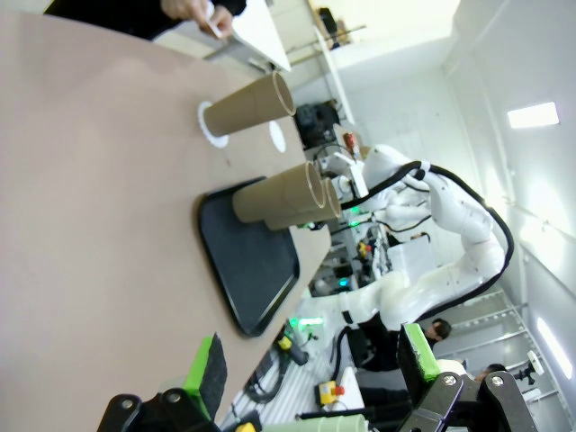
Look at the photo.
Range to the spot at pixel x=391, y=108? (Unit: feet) roughly 14.9 ft
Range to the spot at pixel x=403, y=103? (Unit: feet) roughly 14.6 ft
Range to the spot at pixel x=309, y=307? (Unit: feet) roughly 3.6 ft
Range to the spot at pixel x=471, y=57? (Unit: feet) roughly 10.9 ft
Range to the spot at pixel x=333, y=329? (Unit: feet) roughly 3.5 ft
